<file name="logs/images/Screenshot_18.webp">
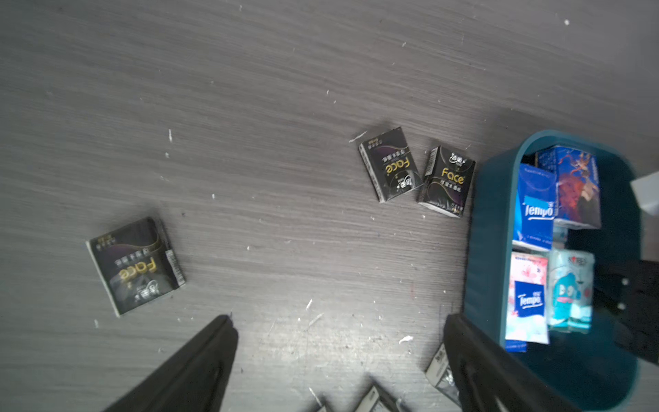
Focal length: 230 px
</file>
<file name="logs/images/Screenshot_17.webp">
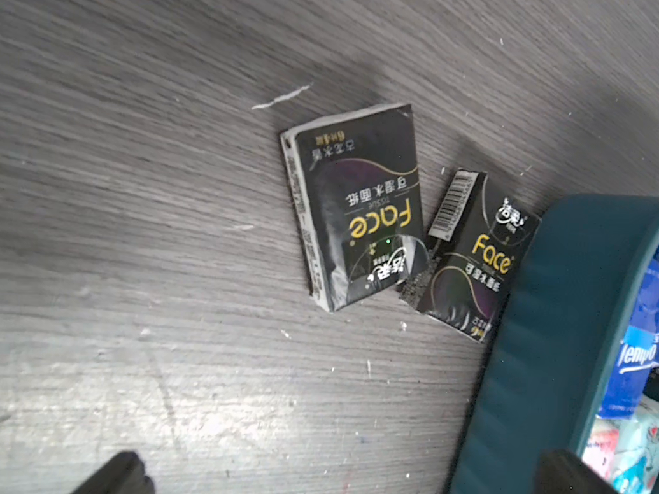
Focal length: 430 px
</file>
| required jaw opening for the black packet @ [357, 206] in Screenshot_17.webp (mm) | 47 |
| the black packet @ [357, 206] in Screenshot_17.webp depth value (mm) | 150 |
